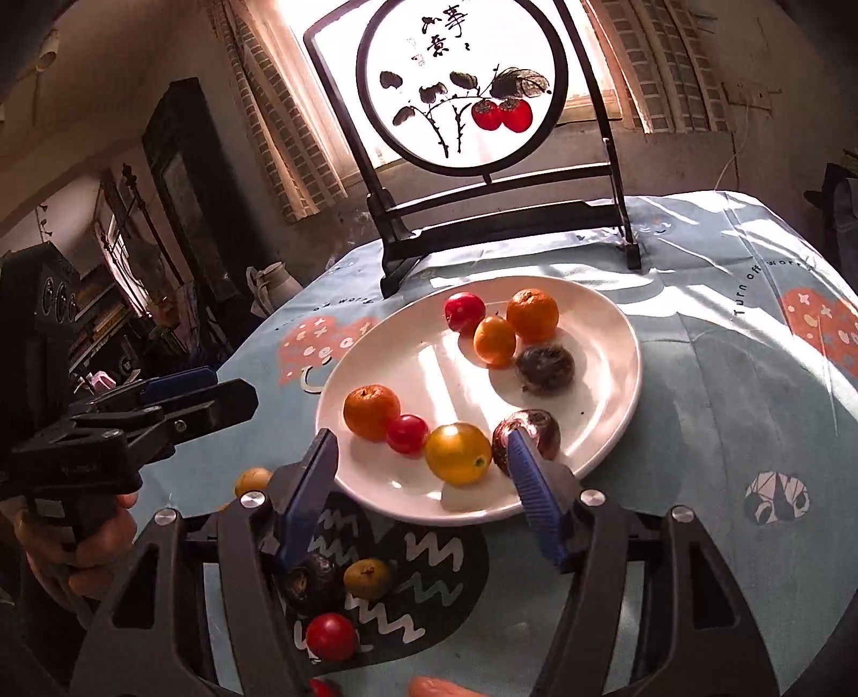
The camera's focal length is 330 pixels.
Which one's nearer, the white plate or the round painted screen? Answer in a sentence.
Comparing the white plate and the round painted screen, the smaller distance from the camera belongs to the white plate.
In this image, is the yellow fruit narrower than 0.7 inches? (yes/no)
No.
